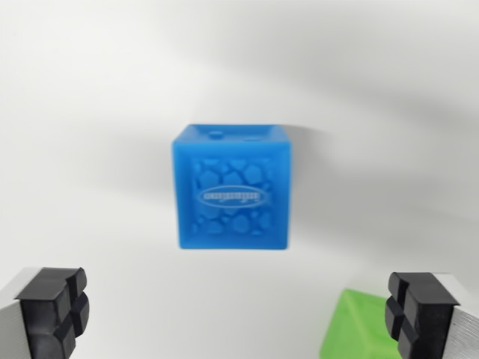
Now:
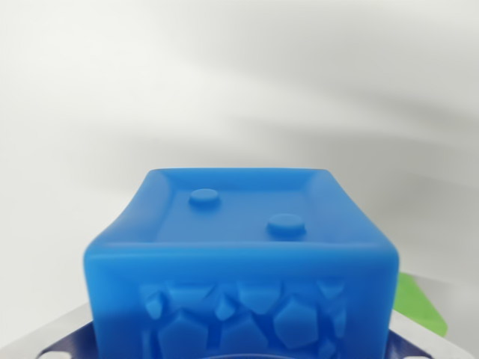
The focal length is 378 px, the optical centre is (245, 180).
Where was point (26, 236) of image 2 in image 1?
[39, 258]
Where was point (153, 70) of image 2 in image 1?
[171, 100]
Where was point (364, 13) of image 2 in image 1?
[383, 50]
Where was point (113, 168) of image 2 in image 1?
[128, 194]
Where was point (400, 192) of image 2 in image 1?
[412, 224]
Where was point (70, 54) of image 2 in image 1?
[89, 83]
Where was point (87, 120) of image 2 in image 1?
[103, 146]
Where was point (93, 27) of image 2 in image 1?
[113, 56]
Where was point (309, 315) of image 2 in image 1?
moved
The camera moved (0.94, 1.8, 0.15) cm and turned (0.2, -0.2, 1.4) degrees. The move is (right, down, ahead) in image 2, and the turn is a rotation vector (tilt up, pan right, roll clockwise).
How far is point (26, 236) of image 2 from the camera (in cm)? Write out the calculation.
Match in image 1: (39, 258)
Lens distortion: small
Corrected for the turn = (39, 258) rotated by (-0.2, 0.2, -1.4) degrees = (43, 264)
Disparity in y = 264 − 236 = 28 px
Pixels from centre = 264 − 180 = 84 px
Depth = (focal length × move down − pixels from centre × move ahead) ÷ disparity = (378 × 1.8 − 84 × 0.15) ÷ 28 = (680.4 − 12.6) ÷ 28 = 667.8 ÷ 28 = 23.8 cm
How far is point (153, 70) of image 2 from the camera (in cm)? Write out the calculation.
Match in image 1: (171, 100)
Lens distortion: small
Corrected for the turn = (171, 100) rotated by (-0.2, 0.2, -1.4) degrees = (171, 103)
Disparity in y = 103 − 70 = 33 px
Pixels from centre = 103 − 180 = -77 px
Depth = (focal length × move down − pixels from centre × move ahead) ÷ disparity = (378 × 1.8 − (-77) × 0.15) ÷ 33 = (680.4 − (-11.55)) ÷ 33 = 691.95 ÷ 33 = 21.0 cm
